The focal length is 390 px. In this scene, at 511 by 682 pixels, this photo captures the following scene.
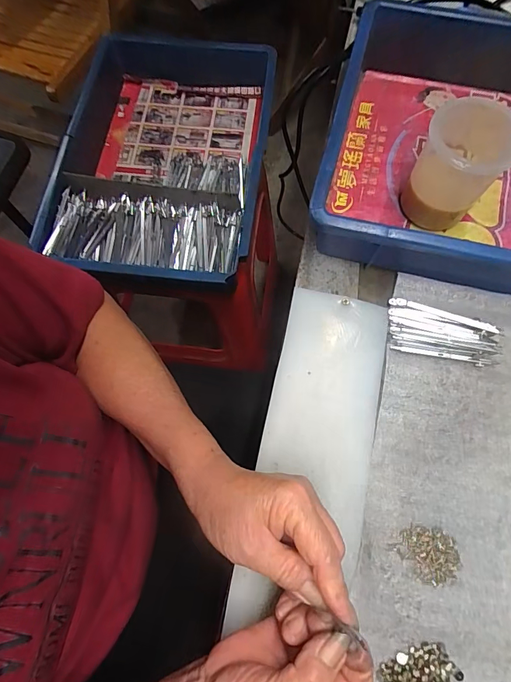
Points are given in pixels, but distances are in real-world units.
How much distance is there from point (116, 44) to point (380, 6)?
0.43 meters

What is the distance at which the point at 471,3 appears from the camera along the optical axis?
0.42m

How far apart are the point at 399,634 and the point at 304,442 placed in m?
0.15

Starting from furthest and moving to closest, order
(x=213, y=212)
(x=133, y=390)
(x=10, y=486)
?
(x=213, y=212), (x=133, y=390), (x=10, y=486)

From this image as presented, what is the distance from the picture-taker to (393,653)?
0.949 feet

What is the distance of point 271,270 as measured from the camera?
3.435ft

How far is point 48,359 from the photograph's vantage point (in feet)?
0.94

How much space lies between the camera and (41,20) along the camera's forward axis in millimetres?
870

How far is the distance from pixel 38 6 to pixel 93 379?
1040 millimetres

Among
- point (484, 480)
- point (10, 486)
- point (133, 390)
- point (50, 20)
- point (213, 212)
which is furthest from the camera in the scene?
point (50, 20)

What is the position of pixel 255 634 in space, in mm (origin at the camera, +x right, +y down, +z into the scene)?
(0, 194, 257)

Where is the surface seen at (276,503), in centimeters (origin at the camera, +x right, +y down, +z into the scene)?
(1.3, 9.7, 23.1)

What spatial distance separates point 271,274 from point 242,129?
1.447 feet

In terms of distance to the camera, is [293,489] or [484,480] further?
[484,480]

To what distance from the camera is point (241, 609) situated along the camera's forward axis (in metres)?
0.29

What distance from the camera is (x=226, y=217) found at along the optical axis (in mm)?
498

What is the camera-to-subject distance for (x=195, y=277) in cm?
49.1

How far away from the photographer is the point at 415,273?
1.235 feet

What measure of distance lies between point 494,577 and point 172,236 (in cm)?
48.0

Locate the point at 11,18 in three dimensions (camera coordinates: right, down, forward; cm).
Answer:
(-53.5, -70.8, 85.5)

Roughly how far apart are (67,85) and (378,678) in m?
1.07

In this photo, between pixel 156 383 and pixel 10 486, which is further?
pixel 156 383

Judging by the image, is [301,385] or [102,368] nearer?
[102,368]
